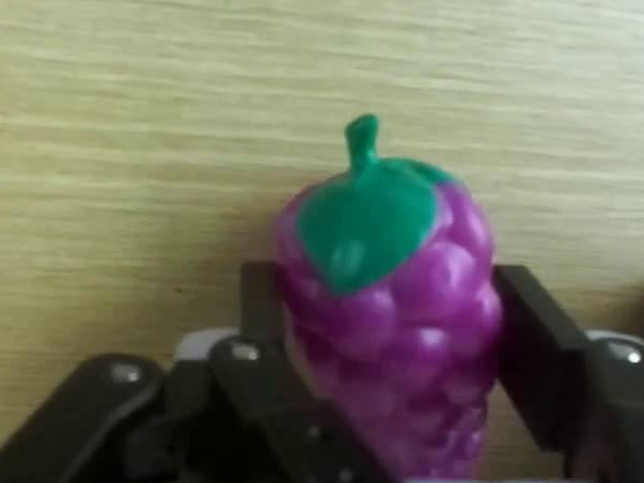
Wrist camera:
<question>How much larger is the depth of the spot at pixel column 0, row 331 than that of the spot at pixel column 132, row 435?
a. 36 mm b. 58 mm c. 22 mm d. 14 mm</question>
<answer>b.</answer>
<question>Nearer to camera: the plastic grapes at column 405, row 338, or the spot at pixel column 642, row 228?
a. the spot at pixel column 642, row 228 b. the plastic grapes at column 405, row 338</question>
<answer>b.</answer>
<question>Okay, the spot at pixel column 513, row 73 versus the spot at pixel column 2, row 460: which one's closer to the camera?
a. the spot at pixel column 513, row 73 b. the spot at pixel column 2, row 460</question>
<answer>b.</answer>
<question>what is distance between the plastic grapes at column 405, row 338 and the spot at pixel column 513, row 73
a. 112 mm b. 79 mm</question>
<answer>b.</answer>
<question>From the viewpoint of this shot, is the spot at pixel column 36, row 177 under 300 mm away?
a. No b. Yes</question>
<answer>b.</answer>
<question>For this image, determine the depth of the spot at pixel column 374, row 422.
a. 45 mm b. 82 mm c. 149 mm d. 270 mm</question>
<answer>c.</answer>
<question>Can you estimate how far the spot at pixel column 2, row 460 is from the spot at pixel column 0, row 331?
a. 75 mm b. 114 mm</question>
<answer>a.</answer>
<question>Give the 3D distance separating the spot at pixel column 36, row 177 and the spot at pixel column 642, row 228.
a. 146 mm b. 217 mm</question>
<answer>a.</answer>
